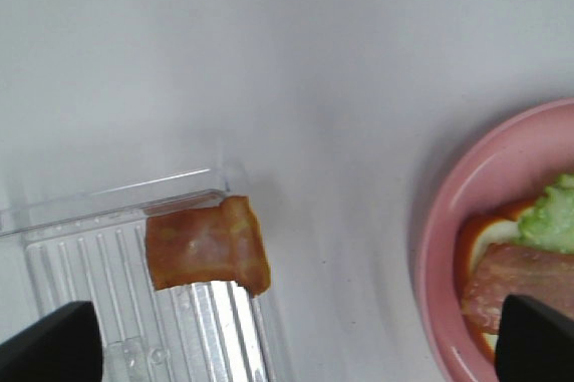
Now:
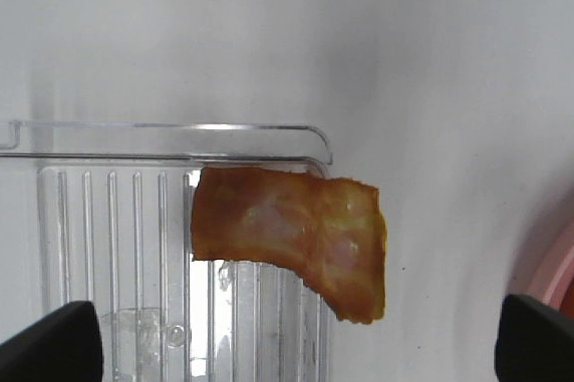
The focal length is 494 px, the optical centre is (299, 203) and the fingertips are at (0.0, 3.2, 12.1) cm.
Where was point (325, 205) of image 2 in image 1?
[227, 219]
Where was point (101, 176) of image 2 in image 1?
[73, 243]
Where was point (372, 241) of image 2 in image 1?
[251, 231]
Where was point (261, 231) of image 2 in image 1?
[203, 256]
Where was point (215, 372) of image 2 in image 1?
[194, 378]
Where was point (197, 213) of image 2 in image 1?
[150, 253]
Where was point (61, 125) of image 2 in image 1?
[33, 207]
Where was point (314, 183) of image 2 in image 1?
[220, 207]
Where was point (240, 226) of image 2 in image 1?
[186, 256]
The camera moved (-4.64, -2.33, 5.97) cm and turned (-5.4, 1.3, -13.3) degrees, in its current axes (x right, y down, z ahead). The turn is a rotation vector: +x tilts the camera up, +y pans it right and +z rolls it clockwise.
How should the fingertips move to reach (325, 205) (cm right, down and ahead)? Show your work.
Match in image 1: (227, 219)
Lens distortion: small
With the camera's turn undone = (227, 219) rotated by (5.4, -1.3, 13.3) degrees = (219, 154)
Parallax in x = 219 − 325 = -106 px
Pixels from centre = 219 − 299 = -80 px
Depth = (focal length × move right − pixels from centre × move ahead) / parallax = (494 × (-4.64) − (-80) × 5.97) / (-106) = (-2292.16 − (-477.6)) / (-106) = -1814.56 / (-106) = 17.1 cm
Right of the camera = (x − centre x) × depth / focal length = (325 − 299) × 17.1 / 494 = 0.9 cm
Down from the camera = (y − centre y) × depth / focal length = (205 − 203) × 17.1 / 494 = 0.1 cm
Offset = (right, down, depth) − fingertips = (0.9, 0.1, 17.1) − (0.0, 3.2, 12.1) = (0.9, -3.1, 5.0) cm
Between the fingers? no
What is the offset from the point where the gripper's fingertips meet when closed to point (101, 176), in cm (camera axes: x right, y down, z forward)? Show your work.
Match in image 1: (73, 243)
Lens distortion: small
With the camera's turn undone = (73, 243) rotated by (5.4, -1.3, 13.3) degrees = (61, 142)
Parallax in x = 61 − 101 = -40 px
Pixels from centre = 61 − 299 = -238 px
Depth = (focal length × move right − pixels from centre × move ahead) / parallax = (494 × (-4.64) − (-238) × 5.97) / (-40) = (-2292.16 − (-1420.86)) / (-40) = -871.3 / (-40) = 21.8 cm
Right of the camera = (x − centre x) × depth / focal length = (101 − 299) × 21.8 / 494 = -8.7 cm
Down from the camera = (y − centre y) × depth / focal length = (176 − 203) × 21.8 / 494 = -1.2 cm
Offset = (right, down, depth) − fingertips = (-8.7, -1.2, 21.8) − (0.0, 3.2, 12.1) = (-8.7, -4.4, 9.7) cm
Between the fingers? no
